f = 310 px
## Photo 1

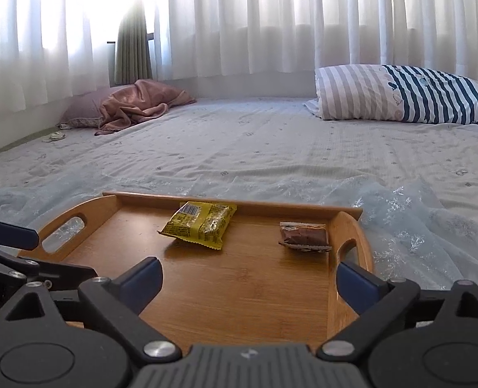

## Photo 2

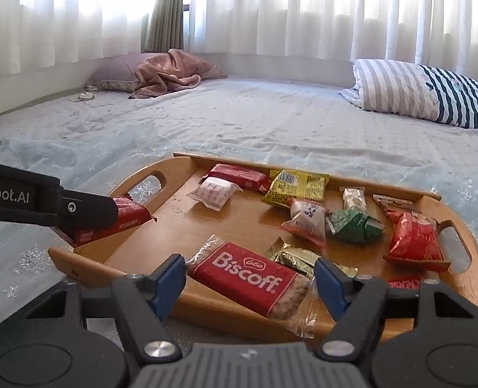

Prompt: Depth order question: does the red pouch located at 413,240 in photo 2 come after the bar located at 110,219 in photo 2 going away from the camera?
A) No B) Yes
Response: B

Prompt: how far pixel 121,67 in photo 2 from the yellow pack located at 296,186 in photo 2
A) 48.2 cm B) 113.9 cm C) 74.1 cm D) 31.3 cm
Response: B

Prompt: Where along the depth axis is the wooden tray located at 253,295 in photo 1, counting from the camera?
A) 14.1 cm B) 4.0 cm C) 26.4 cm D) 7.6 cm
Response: C

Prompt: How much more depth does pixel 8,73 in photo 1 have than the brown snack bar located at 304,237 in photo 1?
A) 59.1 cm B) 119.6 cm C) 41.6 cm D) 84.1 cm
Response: A

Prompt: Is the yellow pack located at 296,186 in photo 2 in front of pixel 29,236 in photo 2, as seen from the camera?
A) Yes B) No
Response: B

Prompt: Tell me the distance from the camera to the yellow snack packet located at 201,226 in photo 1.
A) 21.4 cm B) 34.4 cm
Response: B

